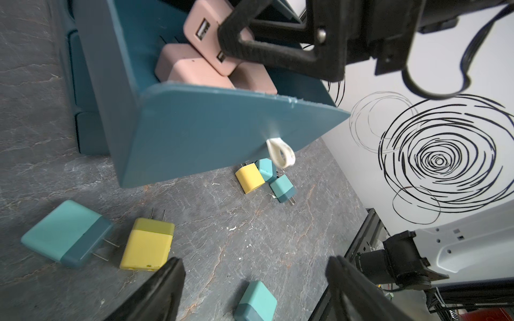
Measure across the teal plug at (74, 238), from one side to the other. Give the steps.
True size ~ 4.8 cm
Edges: (48, 214), (90, 254)
Size in the image = sqrt((90 - 48)**2 + (254 - 214)**2) = 58 px
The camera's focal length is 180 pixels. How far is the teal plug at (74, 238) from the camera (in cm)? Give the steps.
Distance = focal length * true size / size in the image = 180 * 4.8 / 58 = 14.9 cm
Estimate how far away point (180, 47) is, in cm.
12.0
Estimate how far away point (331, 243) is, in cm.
42.4
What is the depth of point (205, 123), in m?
0.072
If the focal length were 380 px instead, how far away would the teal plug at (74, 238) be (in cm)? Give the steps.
Distance = focal length * true size / size in the image = 380 * 4.8 / 58 = 31.4 cm
